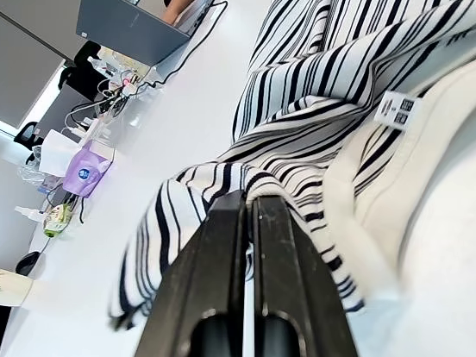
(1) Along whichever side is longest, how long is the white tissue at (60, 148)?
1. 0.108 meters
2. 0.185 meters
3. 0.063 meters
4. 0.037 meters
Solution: 1
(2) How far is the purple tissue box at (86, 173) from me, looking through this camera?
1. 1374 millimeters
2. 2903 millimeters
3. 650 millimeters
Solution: 3
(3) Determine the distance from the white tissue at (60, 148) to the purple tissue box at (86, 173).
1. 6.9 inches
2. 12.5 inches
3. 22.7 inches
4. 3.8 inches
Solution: 4
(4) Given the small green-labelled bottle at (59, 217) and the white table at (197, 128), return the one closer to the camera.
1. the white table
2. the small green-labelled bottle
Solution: 1
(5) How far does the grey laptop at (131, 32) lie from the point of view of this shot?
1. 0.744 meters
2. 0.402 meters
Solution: 1
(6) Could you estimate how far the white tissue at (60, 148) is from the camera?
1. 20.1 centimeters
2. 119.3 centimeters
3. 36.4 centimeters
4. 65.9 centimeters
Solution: 4
